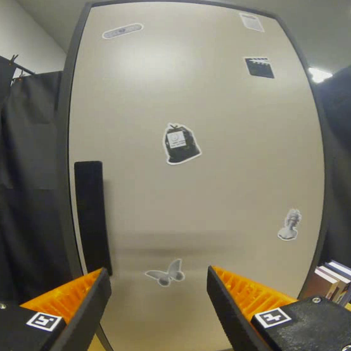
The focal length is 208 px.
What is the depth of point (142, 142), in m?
0.239
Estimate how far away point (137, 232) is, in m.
0.246
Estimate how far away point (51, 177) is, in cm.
99.5
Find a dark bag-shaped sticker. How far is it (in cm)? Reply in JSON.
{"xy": [182, 144], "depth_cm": 24.0}
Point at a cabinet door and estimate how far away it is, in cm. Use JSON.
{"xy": [192, 103], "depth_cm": 23.7}
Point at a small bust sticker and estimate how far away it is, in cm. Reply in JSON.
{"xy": [289, 224], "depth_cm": 24.7}
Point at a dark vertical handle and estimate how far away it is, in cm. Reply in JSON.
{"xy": [90, 216], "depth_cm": 22.7}
